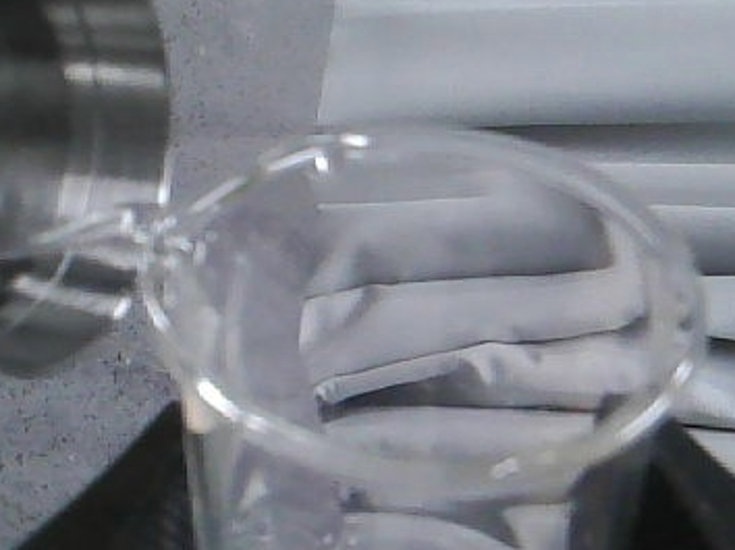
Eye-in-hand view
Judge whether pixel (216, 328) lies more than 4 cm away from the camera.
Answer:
Yes
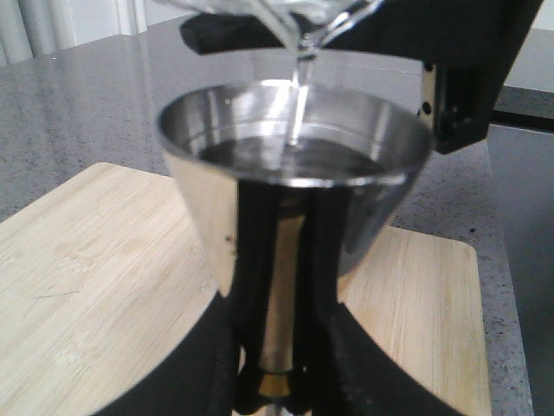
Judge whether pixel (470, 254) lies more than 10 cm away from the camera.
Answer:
Yes
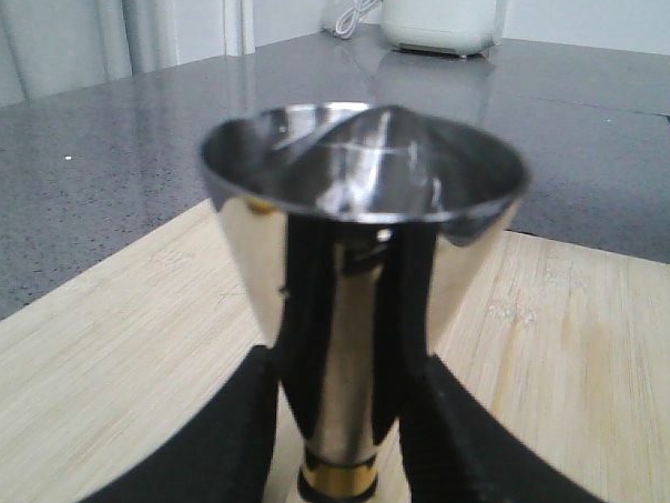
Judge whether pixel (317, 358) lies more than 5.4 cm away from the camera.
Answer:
Yes
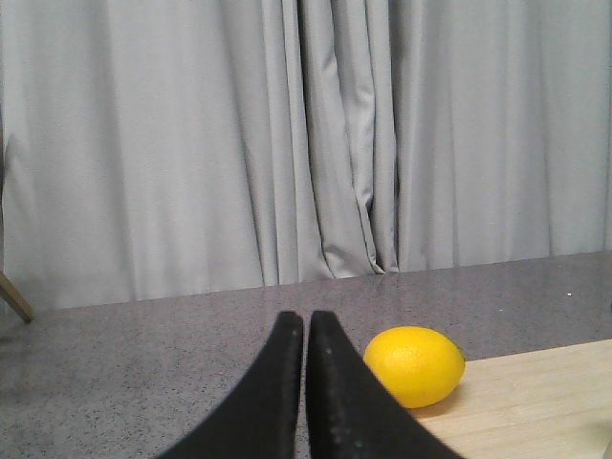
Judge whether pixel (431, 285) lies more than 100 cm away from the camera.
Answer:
No
